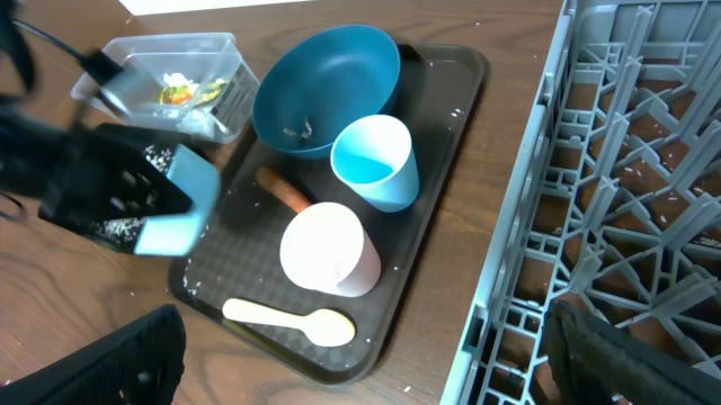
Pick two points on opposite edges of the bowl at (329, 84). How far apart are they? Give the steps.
True size ~ 20.2 cm
Edges: (260, 139), (394, 41)
Apparent size = sqrt((394 - 260)**2 + (139 - 41)**2) = 166 px
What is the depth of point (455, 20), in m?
0.485
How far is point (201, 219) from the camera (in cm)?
34.1
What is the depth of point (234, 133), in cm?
53.7
